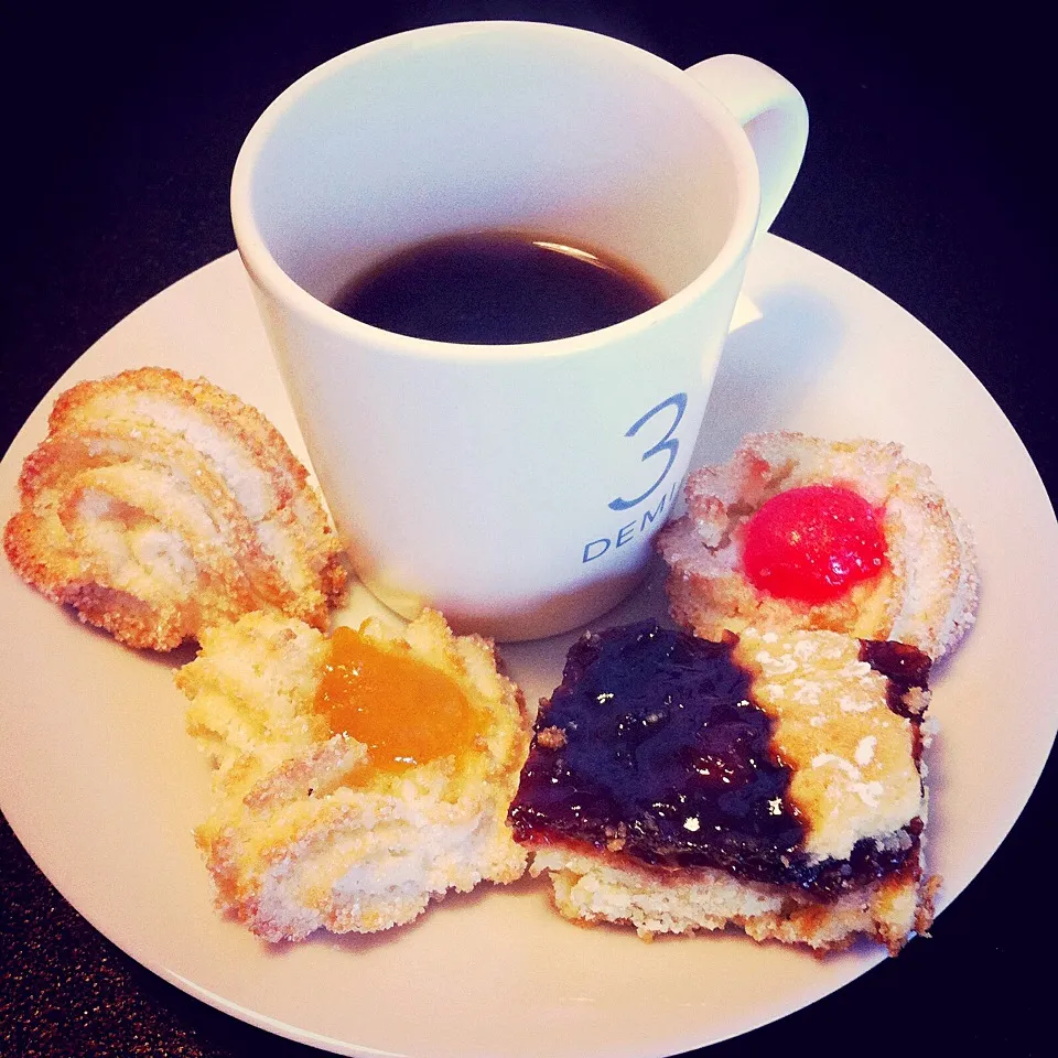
- Which is farther from the spot the photo was taken from, the rim of coffee cup at (482, 351) or the surface at (516, 608)?
- It's the surface at (516, 608).
- Please report the distance between the lens and the almond cookie at (352, 769). Answer in centimetres.
- Maybe 20.2 centimetres.
- At what distance from the camera does the red glazed cherry at (813, 543) appear? Answer in centimetres.
- Approximately 21.8 centimetres.
- How far is the red glazed cherry at (813, 543) to the cookie with red cherry at (821, 546)? Answer in centimetres.
- Approximately 0.1 centimetres.
